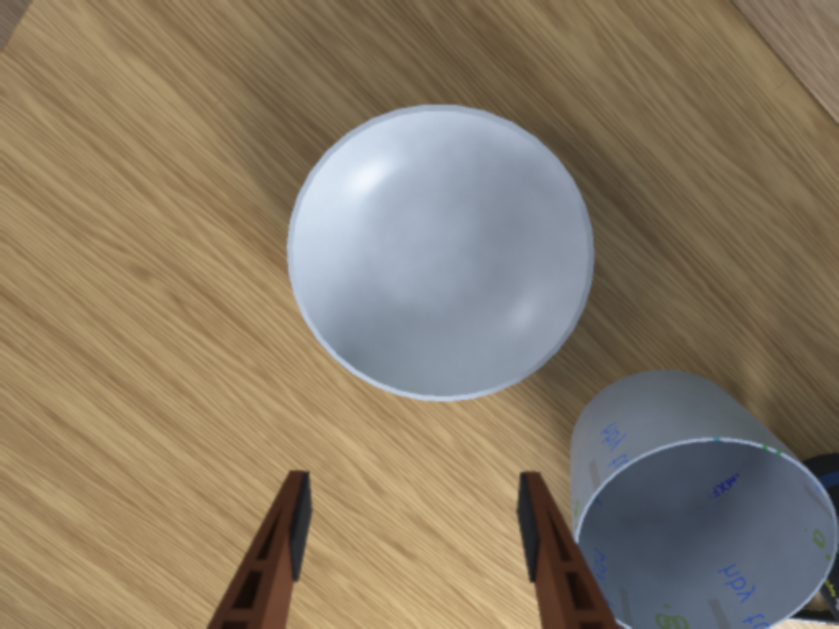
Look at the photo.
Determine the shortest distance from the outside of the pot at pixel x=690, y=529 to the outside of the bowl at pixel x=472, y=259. 4.4 centimeters
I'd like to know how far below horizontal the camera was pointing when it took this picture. 69°
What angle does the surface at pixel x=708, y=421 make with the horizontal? 86°
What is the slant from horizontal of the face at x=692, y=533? 83°
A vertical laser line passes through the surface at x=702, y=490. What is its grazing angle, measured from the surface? 90°
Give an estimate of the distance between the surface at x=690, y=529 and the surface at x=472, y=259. 21.2 centimeters
